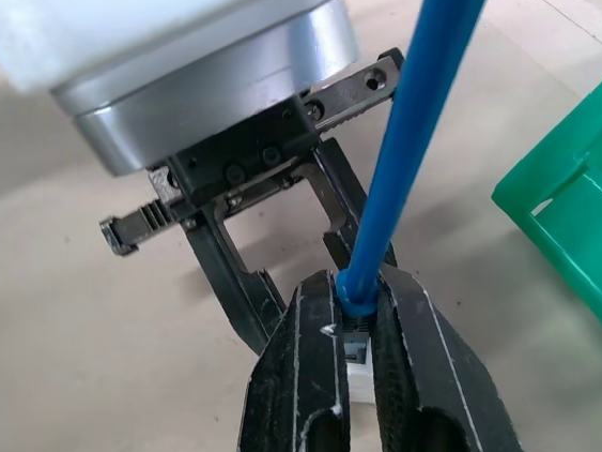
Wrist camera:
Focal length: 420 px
Estimate the camera's range to the spot at <164, 92>.
A) 0.022m B) 0.033m C) 0.049m D) 0.072m
=> D
Say which is more distant from the camera: the spot at <31, 4> or the spot at <133, 298>.
A) the spot at <133, 298> B) the spot at <31, 4>
=> A
How long would a straight line from the spot at <164, 92> to the spot at <31, 4> be?
A) 0.083m B) 0.033m C) 0.052m D) 0.021m
=> D
Distance of the spot at <227, 164> relative to the spot at <508, 98>?
A) 0.605m B) 0.390m C) 0.162m D) 0.252m
=> C
Depth reading at the spot at <508, 98>?
A) 0.375m B) 0.205m
=> B
